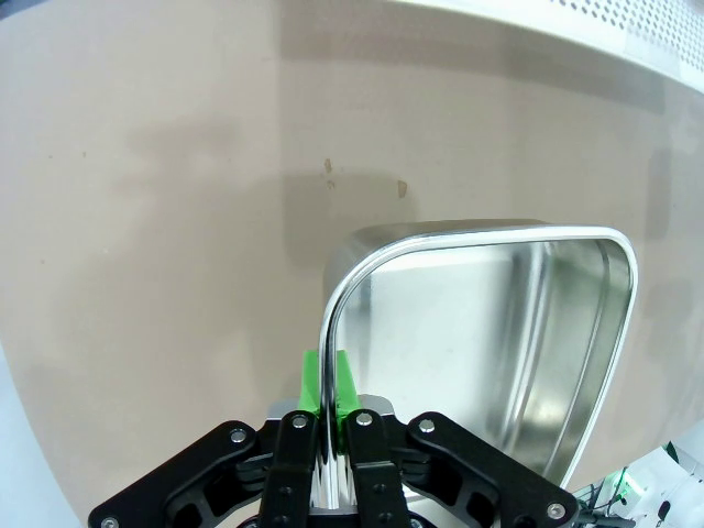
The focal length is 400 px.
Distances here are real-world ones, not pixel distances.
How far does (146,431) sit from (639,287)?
51.9 centimetres

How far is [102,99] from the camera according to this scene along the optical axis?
243mm

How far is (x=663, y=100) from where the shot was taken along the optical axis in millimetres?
309

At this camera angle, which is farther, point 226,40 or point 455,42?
point 455,42

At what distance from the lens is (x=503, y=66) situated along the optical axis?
28.3 cm

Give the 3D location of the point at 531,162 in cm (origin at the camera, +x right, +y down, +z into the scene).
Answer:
(16.0, -9.4, 30.4)

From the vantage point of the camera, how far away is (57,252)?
0.858 ft

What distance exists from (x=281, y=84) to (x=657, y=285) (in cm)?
44.6

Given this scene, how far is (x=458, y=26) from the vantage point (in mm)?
271

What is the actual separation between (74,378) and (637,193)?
0.567m

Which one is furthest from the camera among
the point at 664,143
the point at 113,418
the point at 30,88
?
the point at 664,143

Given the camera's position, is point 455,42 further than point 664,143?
No

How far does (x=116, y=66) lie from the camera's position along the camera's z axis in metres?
0.239

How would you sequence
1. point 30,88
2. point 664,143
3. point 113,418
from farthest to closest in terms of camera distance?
point 664,143
point 113,418
point 30,88

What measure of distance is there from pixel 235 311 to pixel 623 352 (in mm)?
414

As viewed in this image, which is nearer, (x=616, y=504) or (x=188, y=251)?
(x=188, y=251)

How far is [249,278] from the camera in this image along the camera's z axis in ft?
0.957

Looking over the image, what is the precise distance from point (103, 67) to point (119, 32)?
0.030 m

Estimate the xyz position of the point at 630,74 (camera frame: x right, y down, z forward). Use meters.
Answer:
(0.294, -0.203, 0.297)

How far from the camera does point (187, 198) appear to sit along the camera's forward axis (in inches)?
10.69

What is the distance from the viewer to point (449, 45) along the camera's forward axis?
0.273 meters

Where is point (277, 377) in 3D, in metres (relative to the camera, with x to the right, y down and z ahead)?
(-0.053, 0.085, 0.313)

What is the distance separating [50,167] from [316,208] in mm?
217
